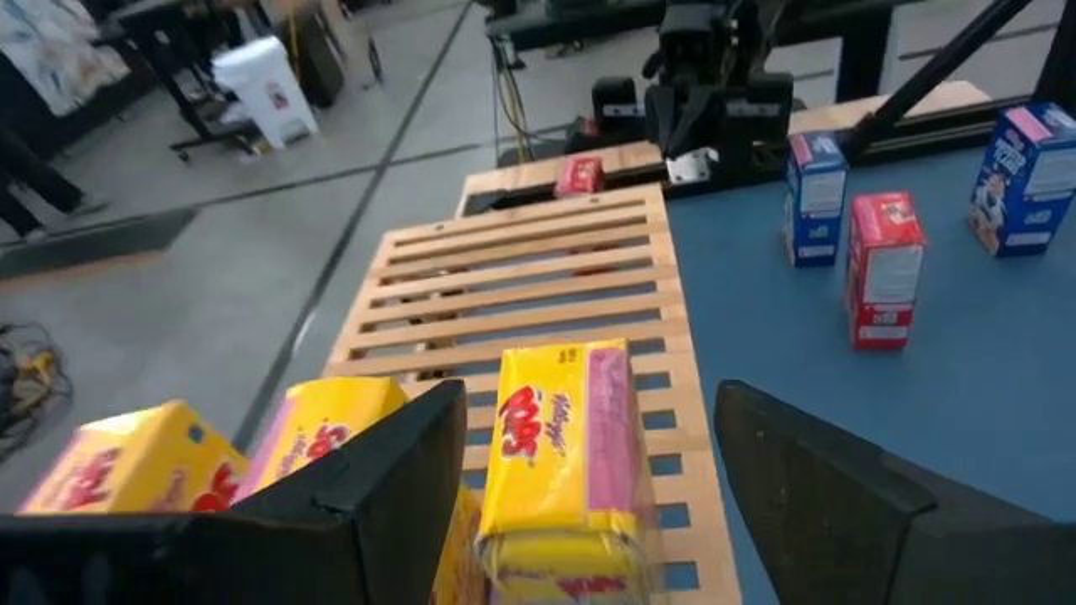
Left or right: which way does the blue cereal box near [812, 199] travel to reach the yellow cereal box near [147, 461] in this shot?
left

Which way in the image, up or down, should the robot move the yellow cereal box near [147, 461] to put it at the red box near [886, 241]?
up

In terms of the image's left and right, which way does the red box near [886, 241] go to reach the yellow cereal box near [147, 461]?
left

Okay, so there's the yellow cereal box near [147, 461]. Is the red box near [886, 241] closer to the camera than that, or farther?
farther

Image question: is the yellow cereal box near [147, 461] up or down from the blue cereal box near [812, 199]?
down

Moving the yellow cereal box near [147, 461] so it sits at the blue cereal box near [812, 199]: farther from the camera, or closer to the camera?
farther

